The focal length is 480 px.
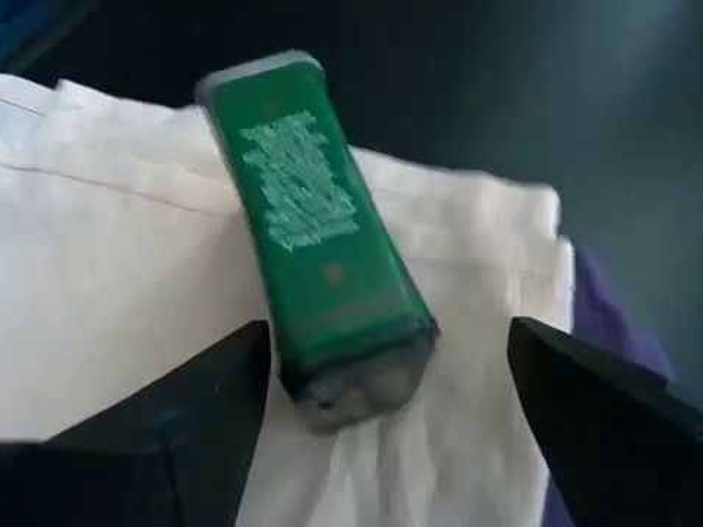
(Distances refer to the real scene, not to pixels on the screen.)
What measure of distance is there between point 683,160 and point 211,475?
190 mm

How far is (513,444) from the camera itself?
0.130 meters

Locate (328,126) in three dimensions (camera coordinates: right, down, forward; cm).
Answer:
(-0.6, -3.3, 11.5)

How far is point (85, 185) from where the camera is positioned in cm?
18.6

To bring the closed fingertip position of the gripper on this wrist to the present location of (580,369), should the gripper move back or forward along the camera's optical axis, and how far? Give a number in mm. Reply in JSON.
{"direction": "back", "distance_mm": 29}

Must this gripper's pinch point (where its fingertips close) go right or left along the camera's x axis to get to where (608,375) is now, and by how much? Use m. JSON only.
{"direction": "right", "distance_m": 0.033}

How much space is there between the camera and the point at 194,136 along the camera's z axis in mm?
193

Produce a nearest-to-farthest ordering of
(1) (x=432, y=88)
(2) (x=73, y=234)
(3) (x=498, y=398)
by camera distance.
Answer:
1. (3) (x=498, y=398)
2. (2) (x=73, y=234)
3. (1) (x=432, y=88)

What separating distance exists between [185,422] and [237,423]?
0.071 feet

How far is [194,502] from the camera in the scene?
0.213 ft

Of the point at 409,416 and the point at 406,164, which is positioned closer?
the point at 409,416

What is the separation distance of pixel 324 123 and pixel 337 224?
0.028m

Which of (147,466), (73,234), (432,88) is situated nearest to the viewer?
(147,466)

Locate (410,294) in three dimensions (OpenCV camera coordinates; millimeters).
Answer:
(12, 6, 96)

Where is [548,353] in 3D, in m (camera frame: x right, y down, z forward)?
(0.037, 0.017, 0.089)

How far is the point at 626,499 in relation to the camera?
7.1cm

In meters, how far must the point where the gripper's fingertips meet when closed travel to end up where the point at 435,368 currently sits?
0.038

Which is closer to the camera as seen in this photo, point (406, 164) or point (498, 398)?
point (498, 398)

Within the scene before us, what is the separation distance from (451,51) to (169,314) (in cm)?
15.9

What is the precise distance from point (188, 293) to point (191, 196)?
3.8 centimetres

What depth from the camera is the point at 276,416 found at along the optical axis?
0.138 metres

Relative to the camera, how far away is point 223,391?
0.242 feet

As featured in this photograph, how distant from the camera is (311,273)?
0.098 meters

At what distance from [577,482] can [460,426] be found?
52 millimetres

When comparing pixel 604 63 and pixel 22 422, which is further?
pixel 604 63

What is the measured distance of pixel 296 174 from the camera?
0.109 metres

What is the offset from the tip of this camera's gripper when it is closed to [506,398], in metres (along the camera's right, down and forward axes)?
(0.035, 0.020, 0.026)
